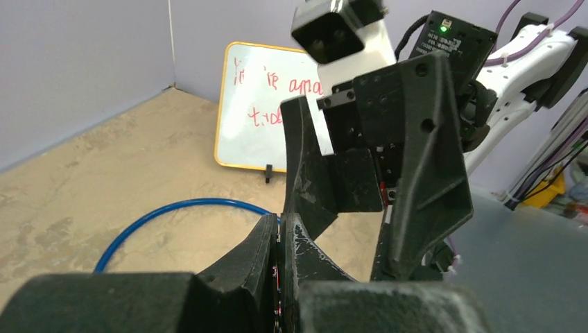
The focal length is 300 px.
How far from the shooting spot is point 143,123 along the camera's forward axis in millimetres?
759

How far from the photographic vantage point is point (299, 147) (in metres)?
0.218

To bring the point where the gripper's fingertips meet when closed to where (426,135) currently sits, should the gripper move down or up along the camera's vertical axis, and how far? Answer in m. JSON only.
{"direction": "up", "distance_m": 0.043}

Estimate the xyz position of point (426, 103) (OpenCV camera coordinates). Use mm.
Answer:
(72, -37, 166)

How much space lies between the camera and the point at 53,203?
1.725ft

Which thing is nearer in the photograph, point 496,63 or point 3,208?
point 496,63

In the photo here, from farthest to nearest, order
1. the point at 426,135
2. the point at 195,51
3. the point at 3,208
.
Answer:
the point at 195,51 > the point at 3,208 > the point at 426,135

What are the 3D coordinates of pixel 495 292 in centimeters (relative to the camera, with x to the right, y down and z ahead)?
(36.2, 22.6, 54.2)

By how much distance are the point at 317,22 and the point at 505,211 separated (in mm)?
764

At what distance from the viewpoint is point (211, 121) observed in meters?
0.820

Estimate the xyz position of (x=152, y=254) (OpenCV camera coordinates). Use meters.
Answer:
(-0.240, 0.139, 0.487)

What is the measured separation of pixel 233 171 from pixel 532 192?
0.736 metres

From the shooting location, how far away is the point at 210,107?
2.876 feet

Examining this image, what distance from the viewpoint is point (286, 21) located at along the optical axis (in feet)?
2.434

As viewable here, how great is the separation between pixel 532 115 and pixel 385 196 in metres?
0.658

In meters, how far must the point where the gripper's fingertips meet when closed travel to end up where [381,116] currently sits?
0.104

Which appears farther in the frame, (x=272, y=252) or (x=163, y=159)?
(x=163, y=159)

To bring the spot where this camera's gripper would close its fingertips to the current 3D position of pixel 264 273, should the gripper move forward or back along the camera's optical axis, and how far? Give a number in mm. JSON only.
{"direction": "back", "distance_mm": 67}

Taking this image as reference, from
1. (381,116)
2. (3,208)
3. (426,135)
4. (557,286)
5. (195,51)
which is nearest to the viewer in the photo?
(426,135)

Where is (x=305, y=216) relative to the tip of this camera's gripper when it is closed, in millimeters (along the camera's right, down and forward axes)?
(13, 7, 59)

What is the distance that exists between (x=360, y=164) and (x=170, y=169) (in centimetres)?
53.4

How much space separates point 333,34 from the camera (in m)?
0.203

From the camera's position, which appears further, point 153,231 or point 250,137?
point 250,137

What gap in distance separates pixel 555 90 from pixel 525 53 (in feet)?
0.371

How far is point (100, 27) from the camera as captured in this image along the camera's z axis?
66.8cm

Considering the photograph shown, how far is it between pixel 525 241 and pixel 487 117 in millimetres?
543

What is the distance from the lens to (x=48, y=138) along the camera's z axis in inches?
25.20
